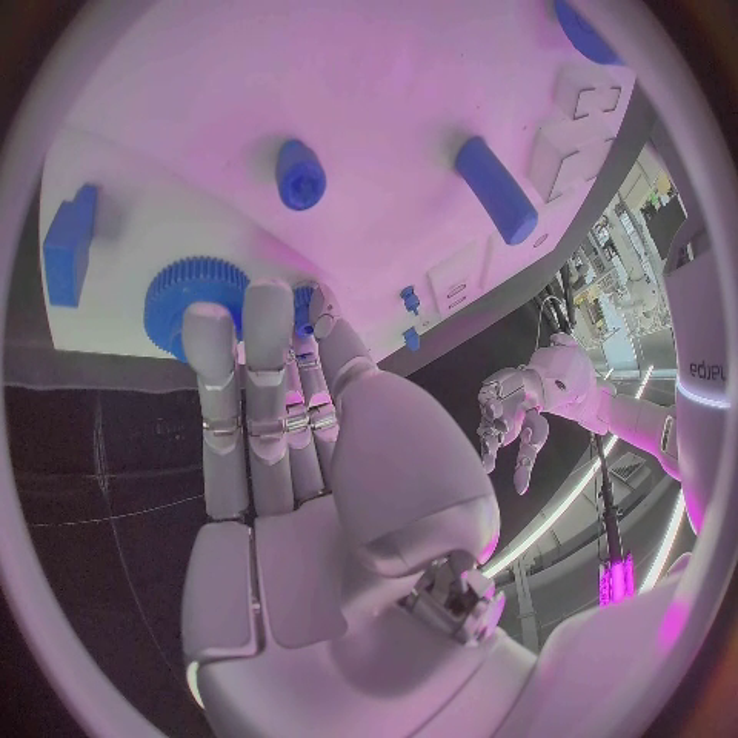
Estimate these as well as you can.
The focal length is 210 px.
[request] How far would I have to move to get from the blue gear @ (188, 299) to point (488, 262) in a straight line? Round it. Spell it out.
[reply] twenty-four centimetres
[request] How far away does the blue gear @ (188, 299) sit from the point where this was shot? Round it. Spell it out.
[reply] seven centimetres
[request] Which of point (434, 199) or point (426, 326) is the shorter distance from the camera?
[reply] point (434, 199)
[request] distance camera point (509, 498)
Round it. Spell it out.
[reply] ninety-eight centimetres
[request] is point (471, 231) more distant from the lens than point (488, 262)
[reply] nope
